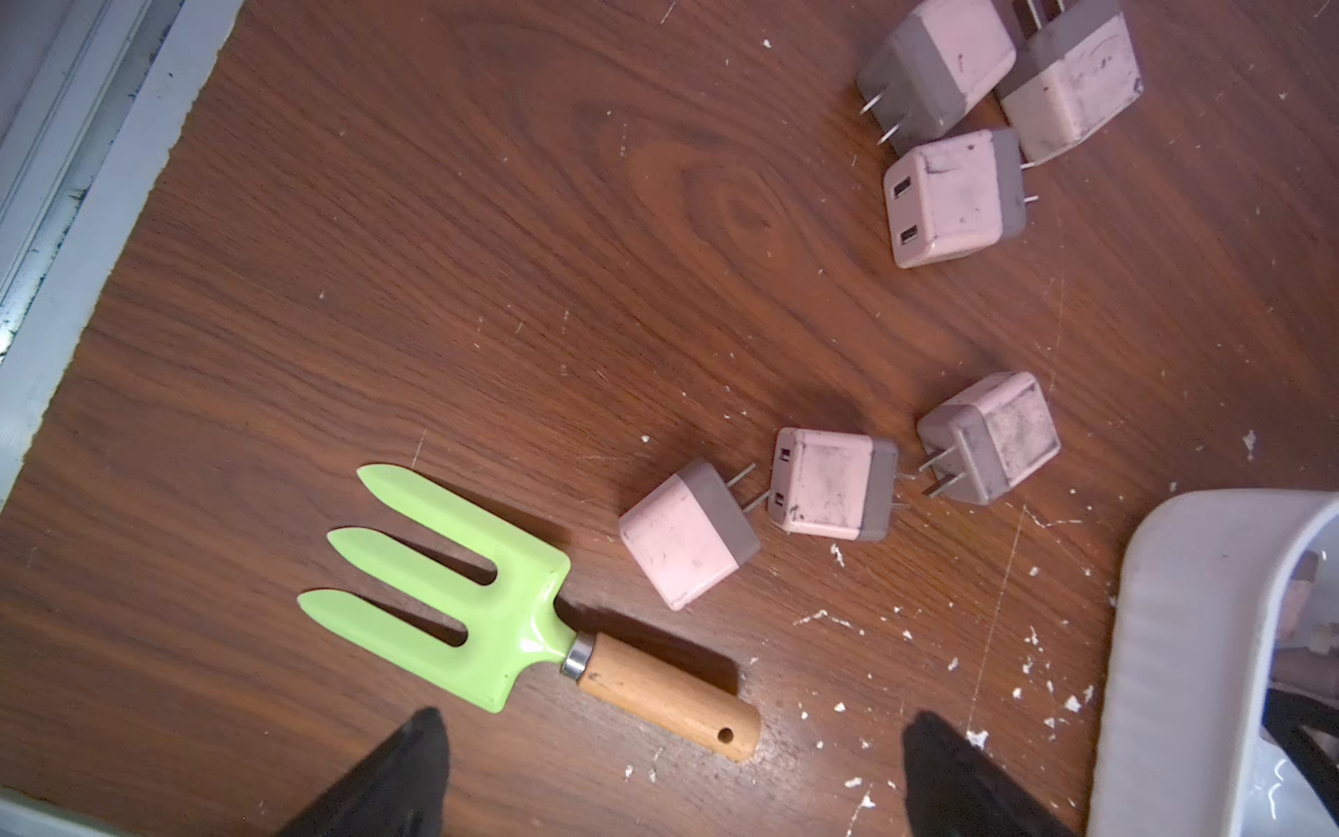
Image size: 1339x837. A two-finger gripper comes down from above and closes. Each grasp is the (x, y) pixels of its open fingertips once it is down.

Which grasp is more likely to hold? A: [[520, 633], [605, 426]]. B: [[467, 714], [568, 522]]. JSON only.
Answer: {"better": "B", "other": "finger_hits_object"}

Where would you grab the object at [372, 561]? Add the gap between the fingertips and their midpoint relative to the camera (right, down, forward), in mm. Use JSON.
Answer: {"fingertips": [[563, 714], [605, 583]], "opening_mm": 56, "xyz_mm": [-37, 83, 202]}

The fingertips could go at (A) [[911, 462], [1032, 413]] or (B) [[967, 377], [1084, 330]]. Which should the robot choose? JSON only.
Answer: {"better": "A", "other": "finger_hits_object"}

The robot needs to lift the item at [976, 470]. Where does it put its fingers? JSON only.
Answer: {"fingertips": [[910, 364], [980, 531]]}

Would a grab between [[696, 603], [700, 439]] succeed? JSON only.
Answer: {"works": true}

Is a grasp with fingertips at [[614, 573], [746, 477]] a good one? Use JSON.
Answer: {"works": true}

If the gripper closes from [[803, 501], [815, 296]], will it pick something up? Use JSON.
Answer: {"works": false, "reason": "finger_hits_object"}

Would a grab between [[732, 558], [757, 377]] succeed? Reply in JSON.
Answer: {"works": false, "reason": "slips"}

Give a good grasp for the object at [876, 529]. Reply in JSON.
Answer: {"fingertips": [[729, 443], [899, 510]]}

